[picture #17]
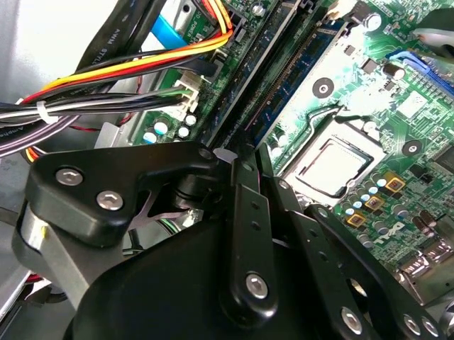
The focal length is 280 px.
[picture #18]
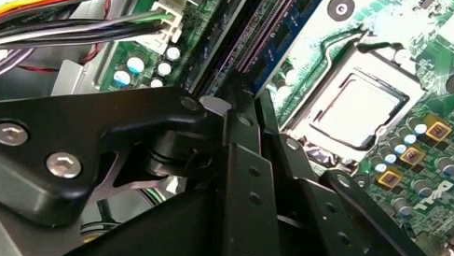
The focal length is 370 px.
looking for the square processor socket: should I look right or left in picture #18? Right
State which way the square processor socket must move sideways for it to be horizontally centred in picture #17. Left
